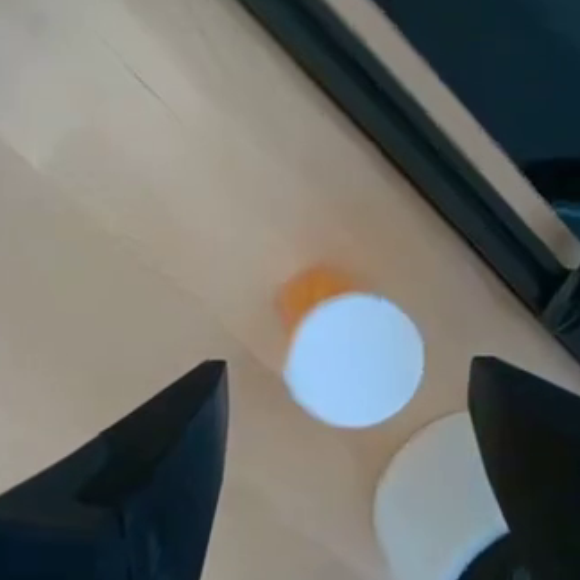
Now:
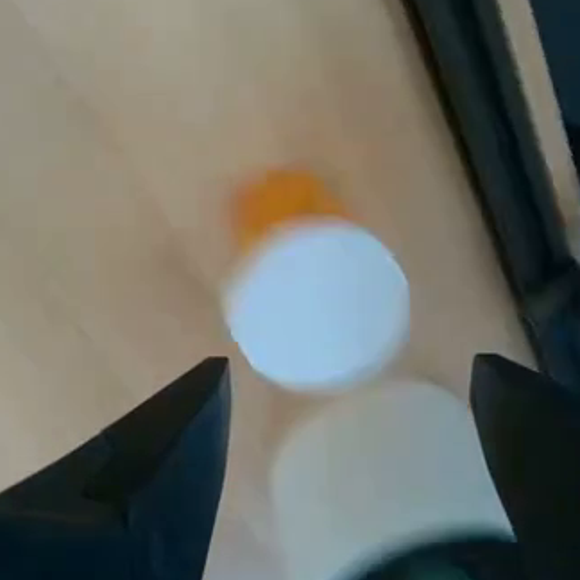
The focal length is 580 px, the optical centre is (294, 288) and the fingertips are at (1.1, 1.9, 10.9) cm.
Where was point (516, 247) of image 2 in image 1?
[516, 275]
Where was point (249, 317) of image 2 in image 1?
[305, 379]
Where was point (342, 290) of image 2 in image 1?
[367, 339]
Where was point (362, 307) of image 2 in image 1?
[387, 347]
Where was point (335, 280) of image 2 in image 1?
[359, 332]
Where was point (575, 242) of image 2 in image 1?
[562, 255]
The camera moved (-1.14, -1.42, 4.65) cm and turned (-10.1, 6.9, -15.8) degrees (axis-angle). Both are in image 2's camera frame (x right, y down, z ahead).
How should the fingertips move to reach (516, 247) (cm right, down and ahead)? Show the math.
Same point in image 1: (516, 275)
Lens distortion: small
Corrected for the turn = (516, 275) rotated by (10.1, -6.9, 15.8) degrees = (451, 225)
Shift in x = 451 - 516 = -65 px
Pixels from centre = 451 - 294 = 157 px
Depth = (focal length · move right - pixels from centre · move ahead) / shift = (580 · (-1.14) - 157 · 4.65) / (-65) = (-661.2 - 730.05) / (-65) = -1391.25 / (-65) = 21.4 cm
Right of the camera = (x - centre x) · depth / focal length = (516 - 294) · 21.4 / 580 = 8.2 cm
Down from the camera = (y - centre y) · depth / focal length = (247 - 288) · 21.4 / 580 = -1.5 cm
Offset = (right, down, depth) - fingertips = (8.2, -1.5, 21.4) - (1.1, 1.9, 10.9) = (7.1, -3.4, 10.5) cm
Would the fingertips close on that exact spot? no
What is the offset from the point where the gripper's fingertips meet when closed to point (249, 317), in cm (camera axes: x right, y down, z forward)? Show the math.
Same point in image 1: (305, 379)
Lens distortion: small
Corrected for the turn = (305, 379) rotated by (10.1, -6.9, 15.8) degrees = (225, 267)
Shift in y = 267 - 317 = -50 px
Pixels from centre = 267 - 288 = -21 px
Depth = (focal length · move down - pixels from centre · move ahead) / shift = (580 · (-1.42) - (-21) · 4.65) / (-50) = (-823.6 - (-97.65)) / (-50) = -725.95 / (-50) = 14.5 cm
Right of the camera = (x - centre x) · depth / focal length = (249 - 294) · 14.5 / 580 = -1.1 cm
Down from the camera = (y - centre y) · depth / focal length = (317 - 288) · 14.5 / 580 = 0.7 cm
Offset = (right, down, depth) - fingertips = (-1.1, 0.7, 14.5) - (1.1, 1.9, 10.9) = (-2.2, -1.2, 3.6) cm
Would the fingertips close on that exact spot? no
